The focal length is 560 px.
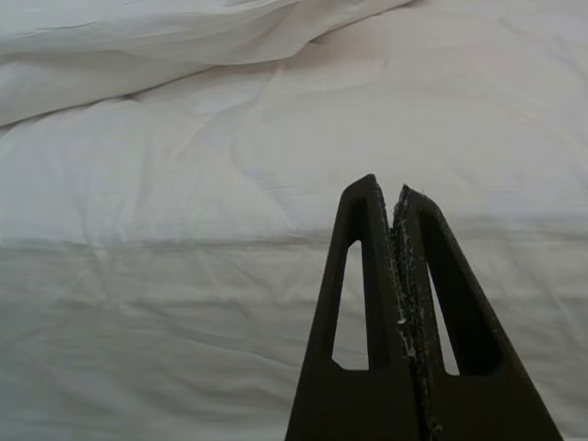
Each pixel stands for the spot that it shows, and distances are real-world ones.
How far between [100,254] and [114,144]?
0.092m

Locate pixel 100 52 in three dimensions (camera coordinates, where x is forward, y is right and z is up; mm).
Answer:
(456, -152, 133)

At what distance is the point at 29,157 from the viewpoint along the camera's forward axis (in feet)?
1.433

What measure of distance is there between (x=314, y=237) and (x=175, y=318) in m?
0.123

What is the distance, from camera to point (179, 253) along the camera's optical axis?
39.4cm

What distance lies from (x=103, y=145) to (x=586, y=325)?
1.276 feet

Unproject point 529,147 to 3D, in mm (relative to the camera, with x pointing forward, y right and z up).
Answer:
(399, 175, 55)

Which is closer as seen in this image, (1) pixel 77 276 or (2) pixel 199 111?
(1) pixel 77 276

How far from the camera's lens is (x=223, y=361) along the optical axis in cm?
43.7

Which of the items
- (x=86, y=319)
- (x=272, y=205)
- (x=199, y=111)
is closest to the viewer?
(x=272, y=205)

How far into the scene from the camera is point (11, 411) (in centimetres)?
48.4

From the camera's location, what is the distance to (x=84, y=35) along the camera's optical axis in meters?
0.430

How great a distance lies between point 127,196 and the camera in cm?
40.7

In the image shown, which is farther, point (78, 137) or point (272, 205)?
point (78, 137)

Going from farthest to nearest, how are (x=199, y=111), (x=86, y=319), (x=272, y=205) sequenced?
(x=199, y=111) > (x=86, y=319) > (x=272, y=205)

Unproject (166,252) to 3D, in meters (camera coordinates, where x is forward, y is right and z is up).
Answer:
(0.395, -0.088, -0.022)

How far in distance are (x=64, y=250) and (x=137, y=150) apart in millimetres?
91

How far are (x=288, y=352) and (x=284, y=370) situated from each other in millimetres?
23

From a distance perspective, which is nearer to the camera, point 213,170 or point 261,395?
point 213,170

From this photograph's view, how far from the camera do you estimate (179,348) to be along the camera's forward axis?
1.420ft

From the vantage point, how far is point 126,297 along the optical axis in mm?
411

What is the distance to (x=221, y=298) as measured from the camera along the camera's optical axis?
40.4 centimetres

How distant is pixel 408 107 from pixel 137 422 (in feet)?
1.158
